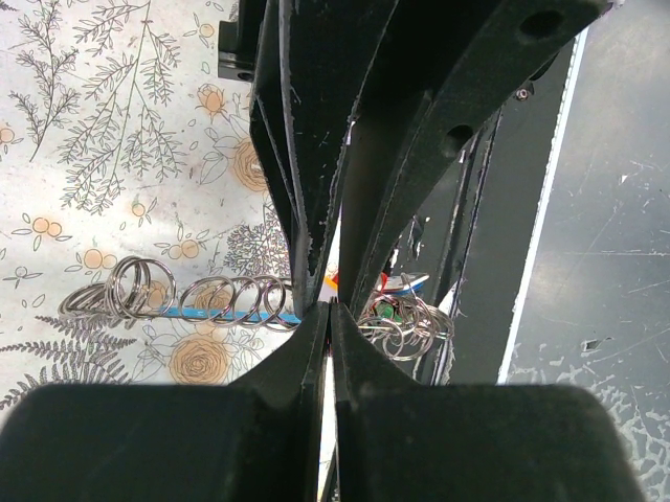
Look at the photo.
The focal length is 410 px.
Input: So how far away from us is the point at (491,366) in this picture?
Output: 34.1 centimeters.
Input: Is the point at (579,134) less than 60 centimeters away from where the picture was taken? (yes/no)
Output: Yes.
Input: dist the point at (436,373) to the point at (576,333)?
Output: 14.3 centimeters.
